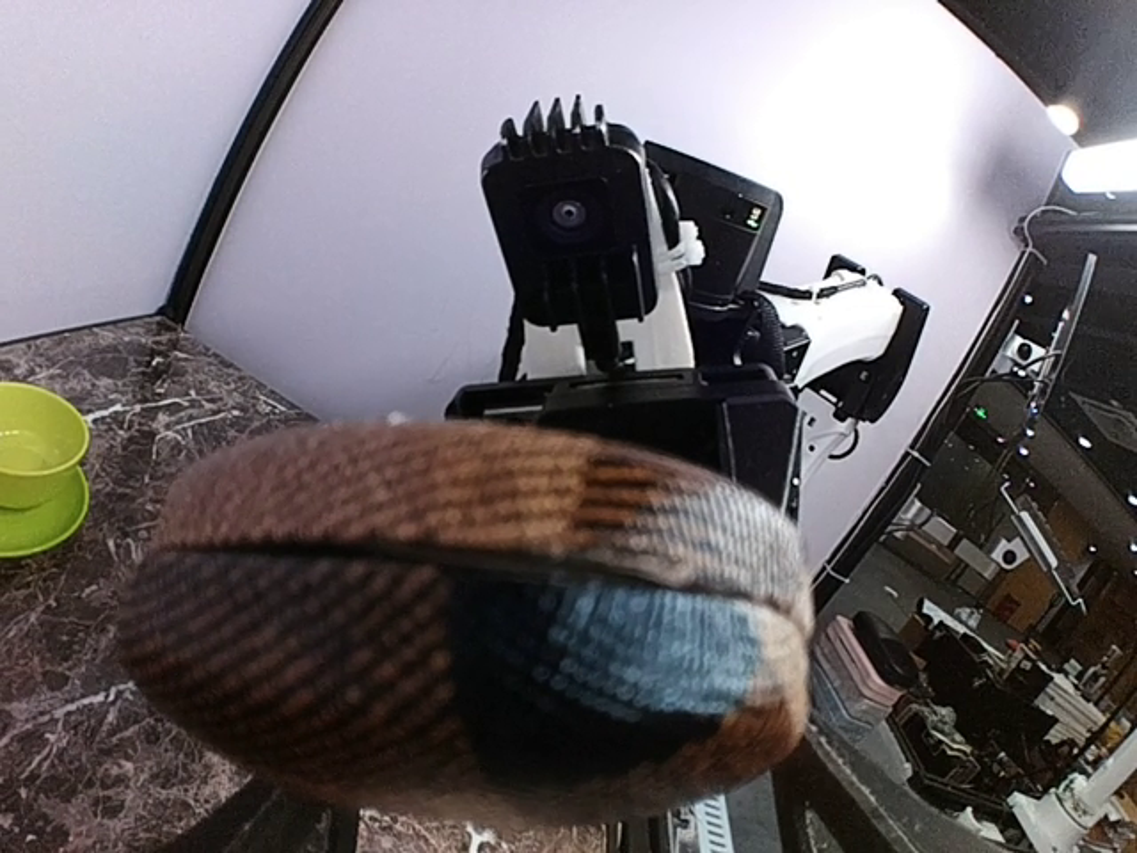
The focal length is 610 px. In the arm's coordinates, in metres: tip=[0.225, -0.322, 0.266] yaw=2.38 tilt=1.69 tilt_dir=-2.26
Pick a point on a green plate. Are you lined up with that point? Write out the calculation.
Green plate: at (29, 532)
Going straight down, the gripper lands: below the image
Gap right in the image ≈ -0.276 m
Gap up in the image ≈ 0.197 m
Image right, in the arm's axes = (cos(yaw), sin(yaw)) = (cos(2.38), sin(2.38)) = (-0.724, 0.690)
Image up, in the arm's axes = (-sin(yaw), cos(yaw)) = (-0.690, -0.724)
Move = gap right × image right + gap up × image up = -0.276 × (-0.724, 0.690) + 0.197 × (-0.690, -0.724) = (0.064, -0.333) m
Goal = tip + move = (0.225, -0.322) + (0.064, -0.333) = (0.289, -0.655) m
Distance to move = √(0.064² + (-0.333)²) = 0.339 m
Lined up (within 0.02 m)? 0.339 ≥ 0.02, so no
